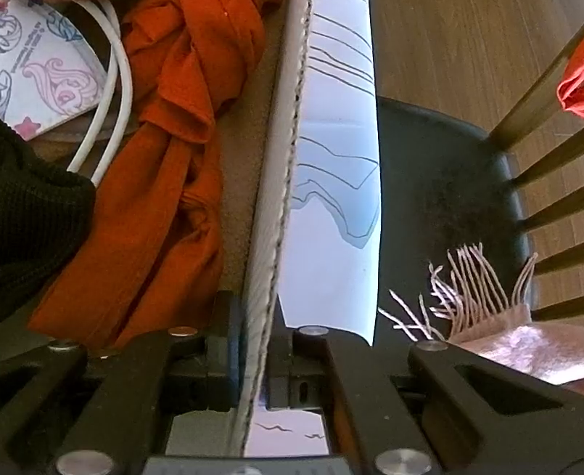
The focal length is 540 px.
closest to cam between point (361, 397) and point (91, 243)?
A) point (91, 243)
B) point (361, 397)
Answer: B
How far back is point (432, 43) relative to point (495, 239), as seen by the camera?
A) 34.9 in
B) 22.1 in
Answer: B
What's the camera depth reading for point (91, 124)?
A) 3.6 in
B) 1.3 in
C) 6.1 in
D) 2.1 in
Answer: C
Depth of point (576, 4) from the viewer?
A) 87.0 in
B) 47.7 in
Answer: B
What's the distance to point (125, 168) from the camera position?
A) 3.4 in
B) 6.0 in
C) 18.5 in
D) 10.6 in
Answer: B
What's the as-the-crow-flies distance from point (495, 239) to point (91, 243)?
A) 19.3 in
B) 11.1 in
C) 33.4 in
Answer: A
